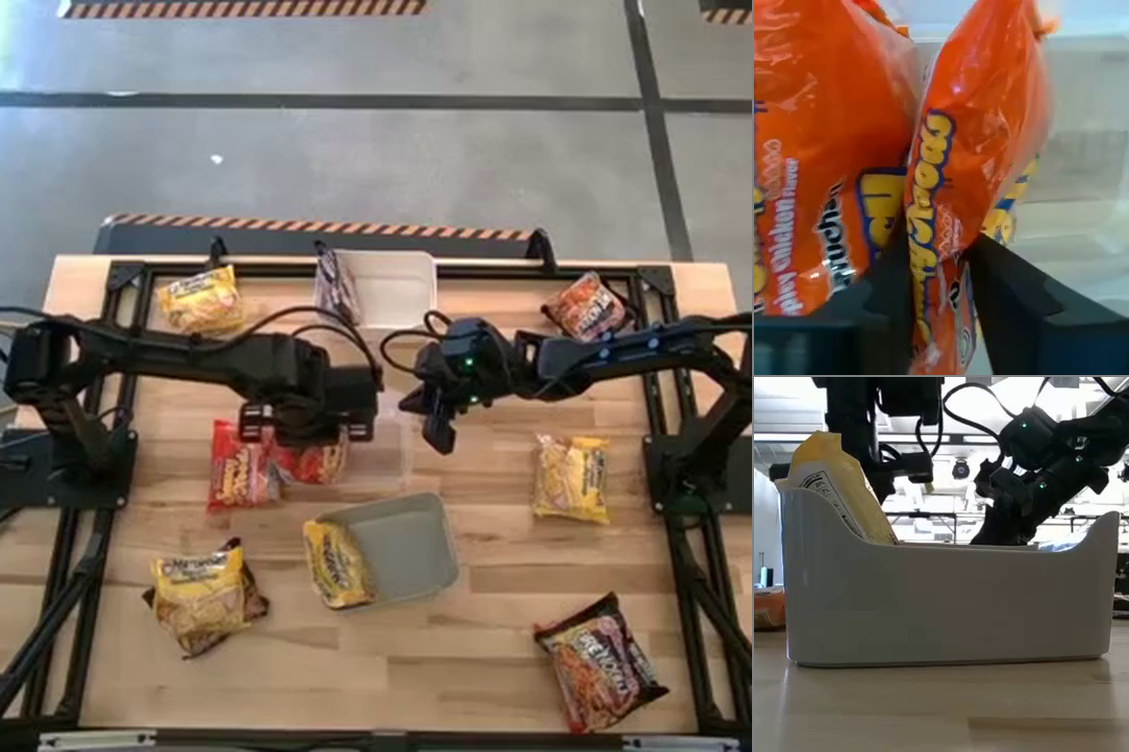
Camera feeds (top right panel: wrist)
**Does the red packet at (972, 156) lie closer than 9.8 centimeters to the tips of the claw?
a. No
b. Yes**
b.

